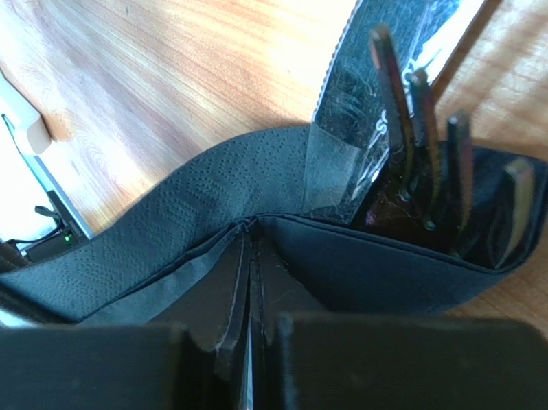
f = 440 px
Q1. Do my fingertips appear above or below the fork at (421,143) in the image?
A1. below

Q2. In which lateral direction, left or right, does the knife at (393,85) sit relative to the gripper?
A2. right

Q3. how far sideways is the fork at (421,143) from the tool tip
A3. 31 millimetres to the right

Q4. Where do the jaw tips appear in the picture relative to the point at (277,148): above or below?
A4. below

